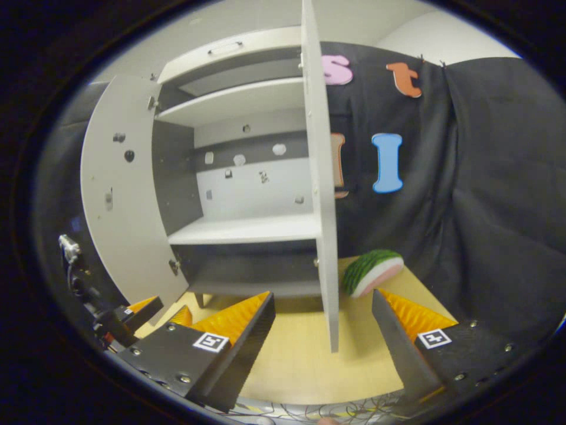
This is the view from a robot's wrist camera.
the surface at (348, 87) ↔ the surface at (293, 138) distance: 37.7 cm.
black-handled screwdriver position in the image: Black-handled screwdriver not found.
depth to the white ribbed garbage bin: White ribbed garbage bin not found.
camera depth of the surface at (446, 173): 59.0 cm.
